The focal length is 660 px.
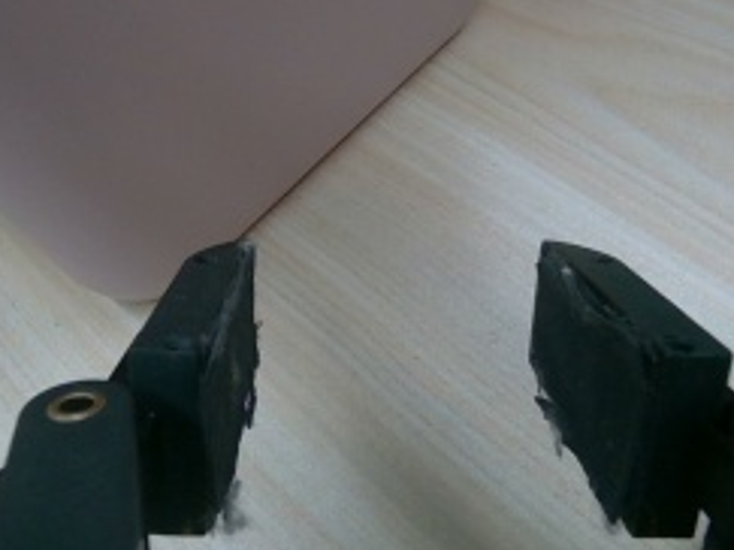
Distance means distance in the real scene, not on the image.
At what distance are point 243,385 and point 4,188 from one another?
6.8cm

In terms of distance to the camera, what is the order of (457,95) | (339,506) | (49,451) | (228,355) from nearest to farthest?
(49,451), (228,355), (339,506), (457,95)

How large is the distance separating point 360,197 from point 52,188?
0.077 metres

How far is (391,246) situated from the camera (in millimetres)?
165

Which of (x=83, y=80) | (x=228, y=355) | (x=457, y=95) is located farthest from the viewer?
(x=457, y=95)

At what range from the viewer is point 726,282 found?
0.152 meters

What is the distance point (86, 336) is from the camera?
0.161 m

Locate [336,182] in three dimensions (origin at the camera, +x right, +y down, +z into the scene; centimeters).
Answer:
(-0.8, -2.5, 17.6)

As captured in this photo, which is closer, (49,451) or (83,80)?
(49,451)

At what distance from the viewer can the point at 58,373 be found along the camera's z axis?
0.157 m

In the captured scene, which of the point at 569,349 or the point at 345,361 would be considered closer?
the point at 569,349

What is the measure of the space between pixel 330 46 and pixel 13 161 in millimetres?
74

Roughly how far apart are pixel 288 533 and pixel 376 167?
93 millimetres

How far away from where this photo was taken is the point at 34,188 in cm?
12.2

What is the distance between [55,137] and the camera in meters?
0.113

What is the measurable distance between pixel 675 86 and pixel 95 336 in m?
0.167

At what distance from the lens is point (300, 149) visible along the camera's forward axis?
6.51 inches

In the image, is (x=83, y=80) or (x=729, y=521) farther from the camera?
(x=83, y=80)

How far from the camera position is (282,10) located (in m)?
0.132

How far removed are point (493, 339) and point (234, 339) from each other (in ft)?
0.266

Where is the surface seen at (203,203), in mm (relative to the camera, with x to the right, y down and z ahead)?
(-37, -16, 148)

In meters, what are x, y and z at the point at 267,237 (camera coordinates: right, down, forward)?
(-0.026, -0.010, 0.170)

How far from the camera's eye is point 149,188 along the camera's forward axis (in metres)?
0.134
